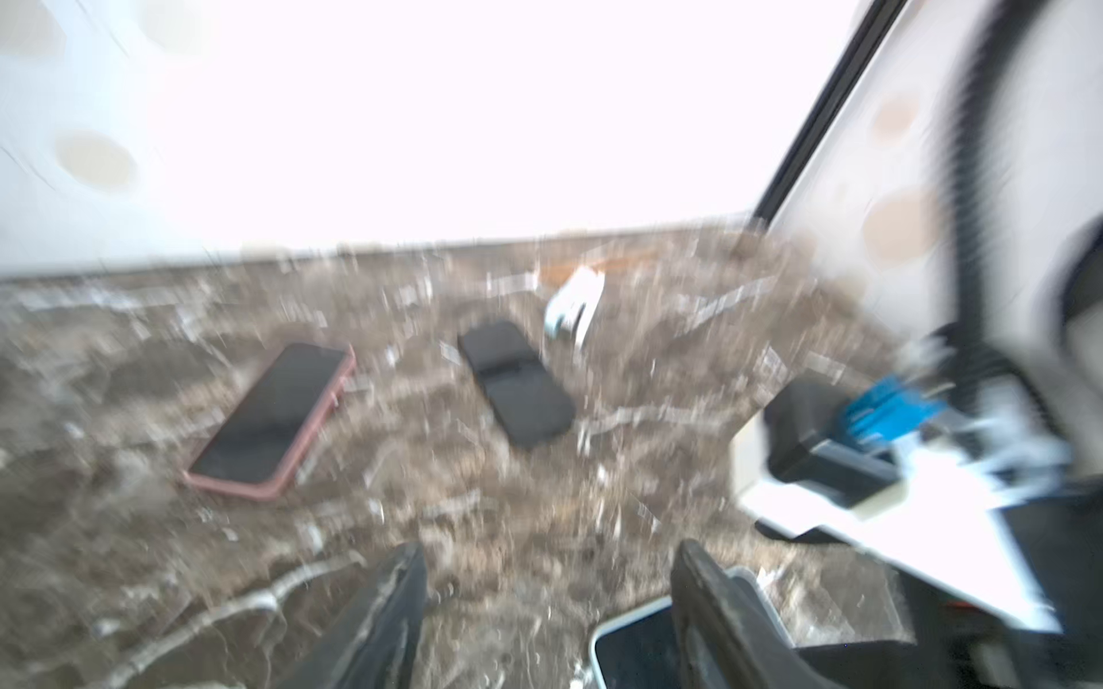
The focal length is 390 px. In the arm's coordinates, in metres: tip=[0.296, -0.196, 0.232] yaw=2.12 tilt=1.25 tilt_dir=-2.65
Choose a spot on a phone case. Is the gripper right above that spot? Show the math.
Phone case: at (258, 491)
Going straight down, the gripper lands at: (486, 683)
Offset right in the image ≈ -0.185 m
Offset up in the image ≈ 0.107 m
Image right, in the arm's axes = (cos(yaw), sin(yaw)) = (cos(2.12), sin(2.12)) = (-0.522, 0.853)
Image up, in the arm's axes = (-sin(yaw), cos(yaw)) = (-0.853, -0.522)
Move = offset right × image right + offset up × image up = -0.185 × (-0.522, 0.853) + 0.107 × (-0.853, -0.522) = (0.005, -0.214) m
Goal = tip + move = (0.296, -0.196) + (0.005, -0.214) = (0.301, -0.410) m
Length of the move = √(0.005² + (-0.214)²) = 0.214 m
Lined up (within 0.02 m)? 0.214 ≥ 0.02, so no
